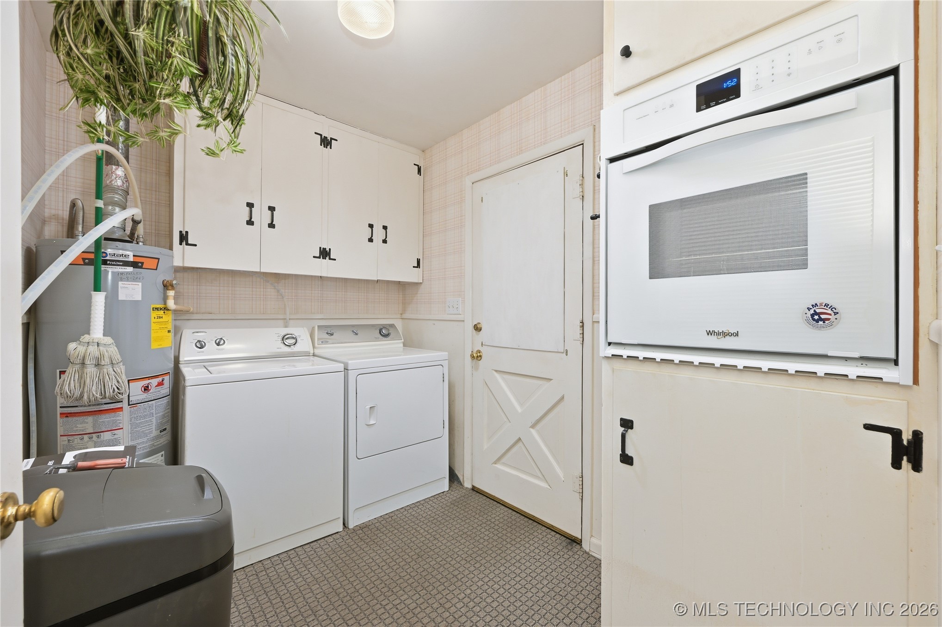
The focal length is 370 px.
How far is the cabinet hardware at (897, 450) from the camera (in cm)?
69.0
